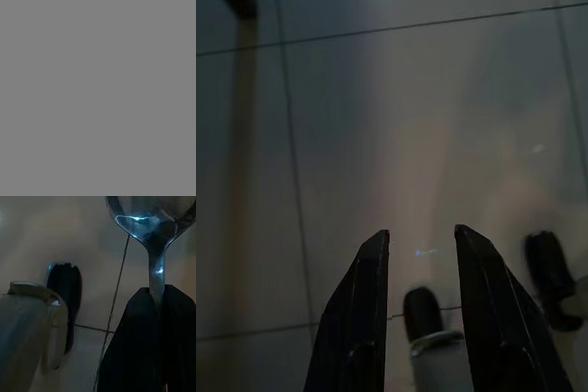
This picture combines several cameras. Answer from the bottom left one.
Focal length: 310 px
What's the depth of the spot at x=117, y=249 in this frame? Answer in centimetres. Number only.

62

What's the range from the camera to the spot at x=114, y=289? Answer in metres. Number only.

0.63

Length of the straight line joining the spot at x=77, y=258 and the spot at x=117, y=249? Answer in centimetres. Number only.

8

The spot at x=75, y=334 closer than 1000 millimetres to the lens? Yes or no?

yes

